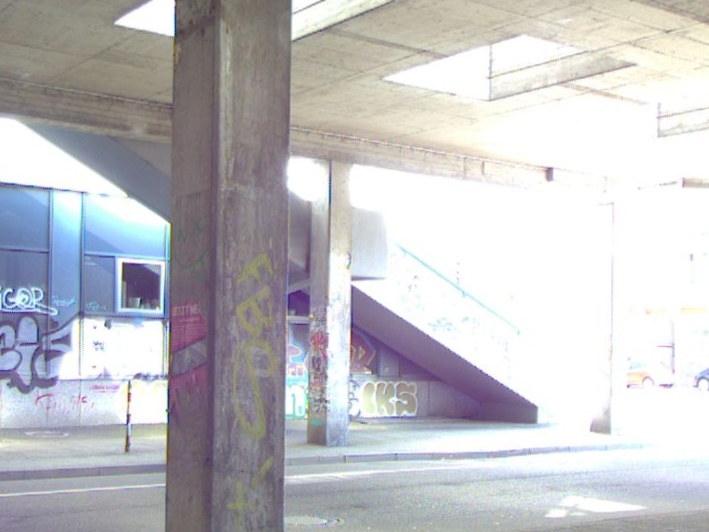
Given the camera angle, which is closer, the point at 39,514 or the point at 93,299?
the point at 39,514

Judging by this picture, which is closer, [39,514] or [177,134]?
[177,134]

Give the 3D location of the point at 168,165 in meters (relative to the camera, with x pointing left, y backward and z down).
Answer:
(1.04, -5.46, -0.54)

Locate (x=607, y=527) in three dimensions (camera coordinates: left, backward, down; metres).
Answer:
(-1.91, -7.78, 1.93)

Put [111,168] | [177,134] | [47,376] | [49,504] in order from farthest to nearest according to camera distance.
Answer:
[47,376], [111,168], [49,504], [177,134]

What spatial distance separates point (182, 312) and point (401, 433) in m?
12.3

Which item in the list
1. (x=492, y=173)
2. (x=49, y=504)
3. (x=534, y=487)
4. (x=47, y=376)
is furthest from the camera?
(x=492, y=173)

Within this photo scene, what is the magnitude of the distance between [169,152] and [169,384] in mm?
1240

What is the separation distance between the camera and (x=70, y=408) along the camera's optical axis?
16.9 m

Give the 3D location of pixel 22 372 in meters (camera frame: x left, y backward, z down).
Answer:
(5.73, -16.41, 1.75)

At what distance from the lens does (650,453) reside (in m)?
15.6

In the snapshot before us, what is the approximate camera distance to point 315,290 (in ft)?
52.9

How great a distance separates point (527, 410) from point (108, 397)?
928cm

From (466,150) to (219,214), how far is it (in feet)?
43.9

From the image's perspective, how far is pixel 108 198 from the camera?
17598 mm

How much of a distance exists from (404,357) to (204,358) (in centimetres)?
1707

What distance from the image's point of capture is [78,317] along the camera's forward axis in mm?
17118

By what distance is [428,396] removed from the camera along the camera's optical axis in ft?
73.6

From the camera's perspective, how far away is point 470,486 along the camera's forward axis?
11.0 meters

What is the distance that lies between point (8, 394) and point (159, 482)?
1192cm

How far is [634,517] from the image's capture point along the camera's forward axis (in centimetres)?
846

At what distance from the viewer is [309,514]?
28.4ft

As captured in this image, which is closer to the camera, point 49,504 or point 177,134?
point 177,134
